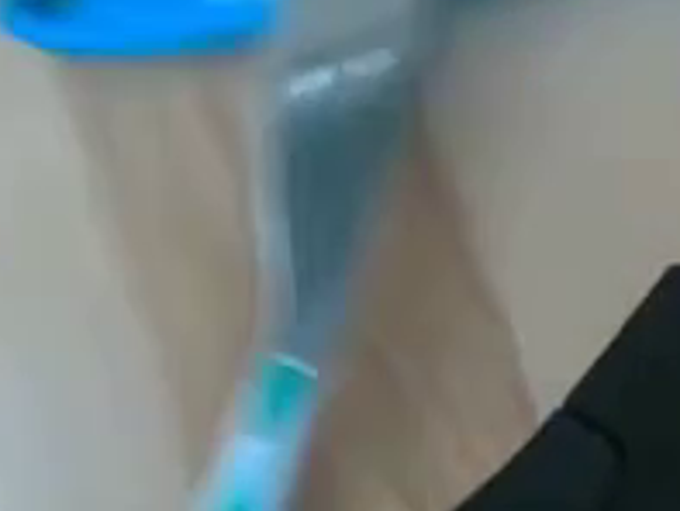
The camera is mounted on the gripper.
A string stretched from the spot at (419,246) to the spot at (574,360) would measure one inch.
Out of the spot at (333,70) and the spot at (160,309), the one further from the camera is the spot at (160,309).
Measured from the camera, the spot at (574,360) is five inches away.
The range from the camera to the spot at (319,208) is five inches.
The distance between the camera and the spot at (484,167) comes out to five inches.
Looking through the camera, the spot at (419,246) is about six inches away.
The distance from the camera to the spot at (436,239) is six inches.
